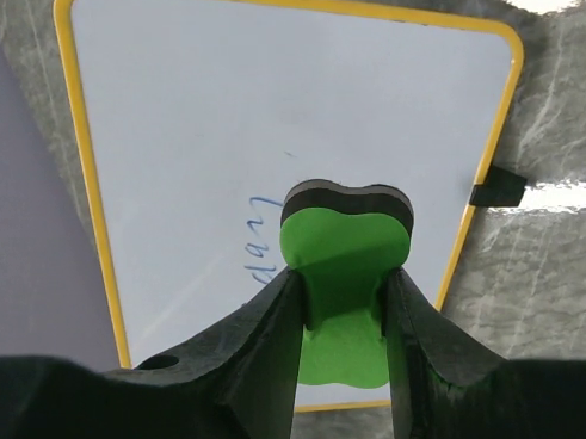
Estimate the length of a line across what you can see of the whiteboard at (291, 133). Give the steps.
True span ≈ 21.9 cm
Edge pixels: (85, 173), (513, 91)
Span in the image = √((513 − 85)² + (173 − 91)²) = 436 px
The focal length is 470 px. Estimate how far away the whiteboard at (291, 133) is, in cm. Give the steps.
Distance from the camera = focal length × true span ÷ span in the image = 470 × 21.9 ÷ 436 = 23.6 cm
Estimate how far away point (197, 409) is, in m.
0.051
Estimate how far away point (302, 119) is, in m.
0.234
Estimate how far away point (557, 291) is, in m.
0.299
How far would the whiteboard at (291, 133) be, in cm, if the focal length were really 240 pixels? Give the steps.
Distance from the camera = focal length × true span ÷ span in the image = 240 × 21.9 ÷ 436 = 12.1 cm
